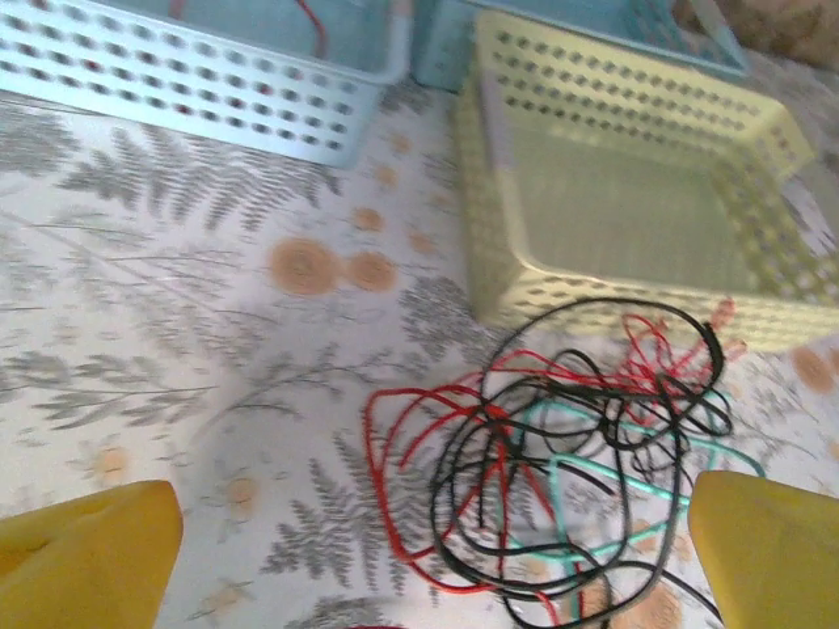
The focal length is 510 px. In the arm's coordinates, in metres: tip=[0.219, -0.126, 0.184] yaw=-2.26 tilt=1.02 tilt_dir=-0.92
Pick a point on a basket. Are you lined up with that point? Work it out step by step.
Basket: pixel (231, 72)
Spot straight below the gripper: (307, 566)
Error right in the picture ≈ -0.073 m
Error up in the picture ≈ 0.232 m
Picture right, in the arm's axes = (cos(yaw), sin(yaw)) = (cos(-2.26), sin(-2.26)) = (-0.636, -0.772)
Picture up, in the arm's axes = (-sin(yaw), cos(yaw)) = (0.772, -0.636)
Move = error right · picture right + error up · picture up = -0.073 · (-0.636, -0.772) + 0.232 · (0.772, -0.636) = (0.226, -0.091) m
Goal = tip + move = (0.219, -0.126) + (0.226, -0.091) = (0.445, -0.217) m
Distance to move = √(0.226² + (-0.091)²) = 0.244 m
Lined up (within 0.02 m)? 0.244 ≥ 0.02, so no
